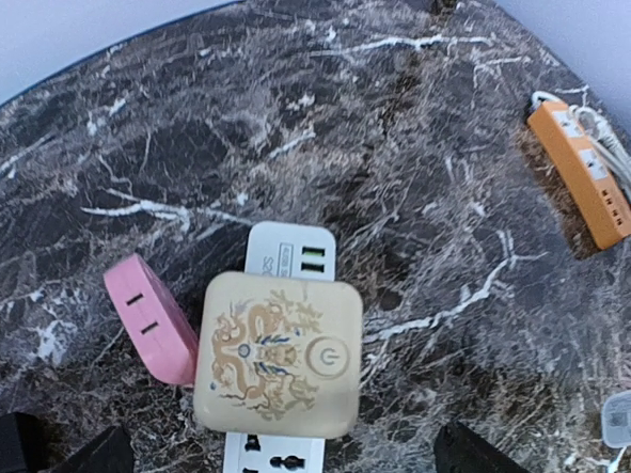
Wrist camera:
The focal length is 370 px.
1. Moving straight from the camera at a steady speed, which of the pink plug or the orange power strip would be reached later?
the orange power strip
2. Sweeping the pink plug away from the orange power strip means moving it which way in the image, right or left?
left
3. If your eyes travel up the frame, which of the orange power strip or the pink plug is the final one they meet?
the orange power strip
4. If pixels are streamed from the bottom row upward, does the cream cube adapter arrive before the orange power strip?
yes
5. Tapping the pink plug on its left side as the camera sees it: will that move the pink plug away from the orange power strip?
no
